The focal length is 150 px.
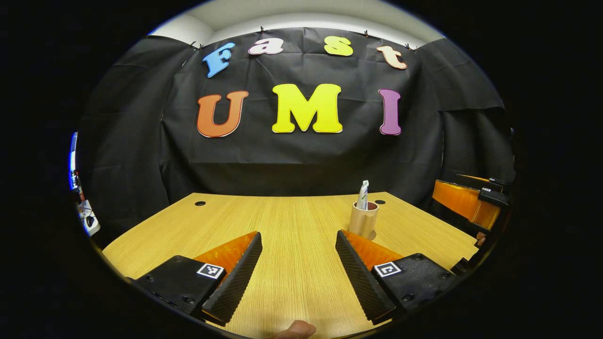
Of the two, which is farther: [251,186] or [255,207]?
[251,186]

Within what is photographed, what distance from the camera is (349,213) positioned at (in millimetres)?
518

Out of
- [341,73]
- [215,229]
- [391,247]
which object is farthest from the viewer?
[341,73]

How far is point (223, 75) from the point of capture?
1.970ft

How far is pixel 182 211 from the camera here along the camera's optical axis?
425mm

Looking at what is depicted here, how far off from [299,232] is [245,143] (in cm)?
49.4

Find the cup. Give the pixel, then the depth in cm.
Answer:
[363, 219], 34.1 cm

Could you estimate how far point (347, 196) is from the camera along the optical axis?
2.354 ft

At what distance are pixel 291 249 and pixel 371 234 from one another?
0.772 feet

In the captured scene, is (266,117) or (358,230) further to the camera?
(266,117)

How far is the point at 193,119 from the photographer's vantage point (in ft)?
1.971

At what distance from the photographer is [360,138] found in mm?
673

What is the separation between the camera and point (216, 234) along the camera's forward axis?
1.108 ft

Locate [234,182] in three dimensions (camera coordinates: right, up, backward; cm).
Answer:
(-31.2, -5.1, -66.7)

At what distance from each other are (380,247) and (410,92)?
1.042m

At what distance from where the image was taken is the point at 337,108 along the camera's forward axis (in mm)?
656

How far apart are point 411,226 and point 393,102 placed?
0.715 meters

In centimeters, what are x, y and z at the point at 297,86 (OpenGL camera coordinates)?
(-1.0, 48.7, -63.6)
